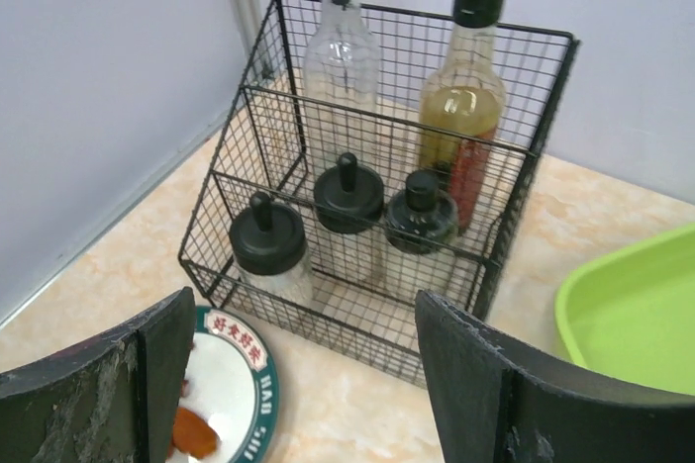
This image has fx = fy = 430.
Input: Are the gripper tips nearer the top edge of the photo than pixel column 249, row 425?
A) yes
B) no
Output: A
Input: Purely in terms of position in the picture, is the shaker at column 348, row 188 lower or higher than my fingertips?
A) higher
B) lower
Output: A
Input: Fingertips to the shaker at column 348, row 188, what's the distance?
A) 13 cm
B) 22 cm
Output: B
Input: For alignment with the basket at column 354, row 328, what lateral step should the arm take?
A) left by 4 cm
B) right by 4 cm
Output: B
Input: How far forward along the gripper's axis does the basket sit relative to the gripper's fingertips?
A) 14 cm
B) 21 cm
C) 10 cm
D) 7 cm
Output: C
